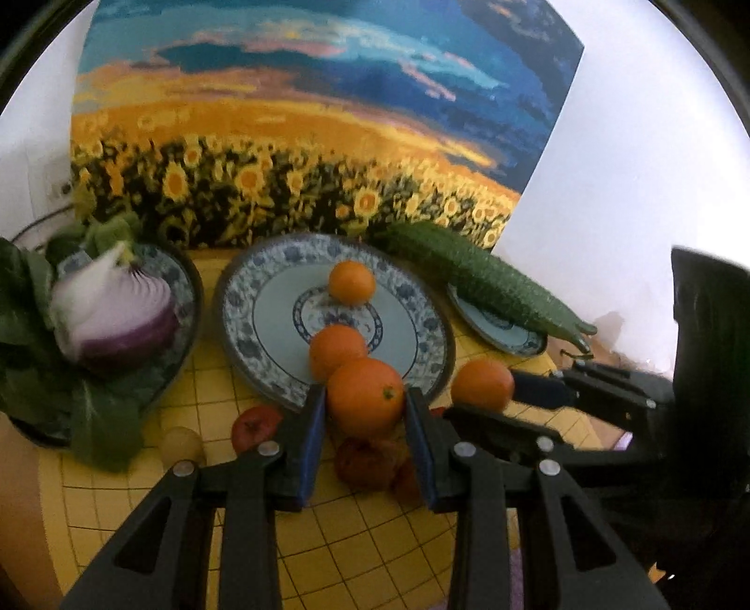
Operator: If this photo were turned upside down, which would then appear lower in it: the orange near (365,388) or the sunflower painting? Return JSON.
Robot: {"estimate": "the sunflower painting"}
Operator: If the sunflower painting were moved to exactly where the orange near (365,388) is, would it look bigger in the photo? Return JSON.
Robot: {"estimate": "yes"}
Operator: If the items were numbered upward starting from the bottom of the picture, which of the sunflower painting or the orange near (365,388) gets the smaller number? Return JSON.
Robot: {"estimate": "the orange"}
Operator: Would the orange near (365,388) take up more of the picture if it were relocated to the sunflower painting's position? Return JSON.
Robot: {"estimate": "no"}
